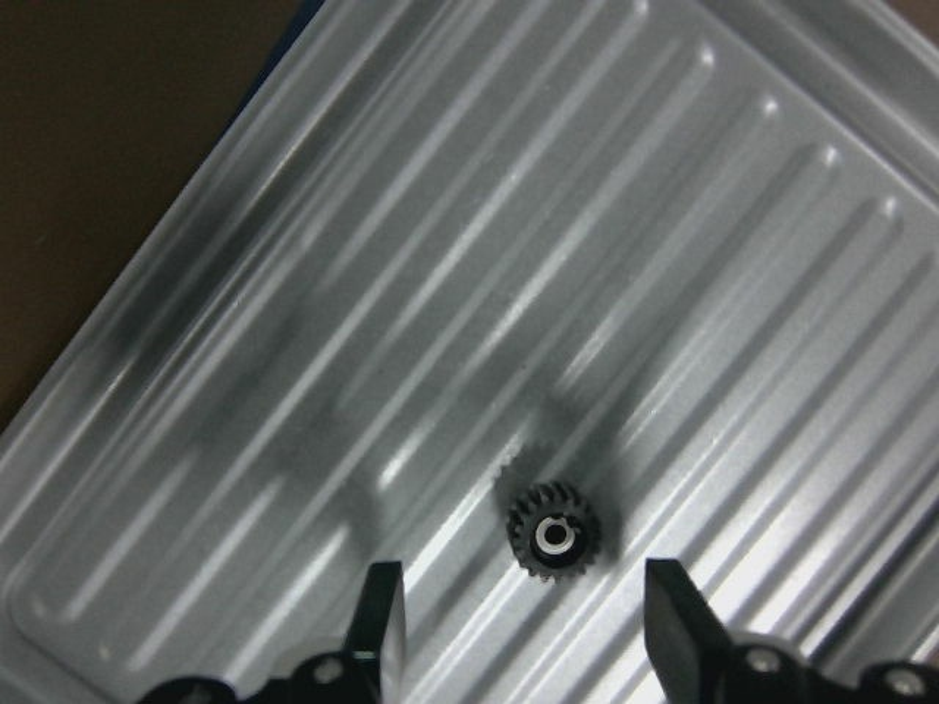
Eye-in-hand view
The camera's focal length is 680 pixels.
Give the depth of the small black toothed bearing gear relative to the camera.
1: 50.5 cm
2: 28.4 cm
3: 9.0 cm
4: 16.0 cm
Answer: 4
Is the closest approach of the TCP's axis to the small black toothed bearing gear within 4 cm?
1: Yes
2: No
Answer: 1
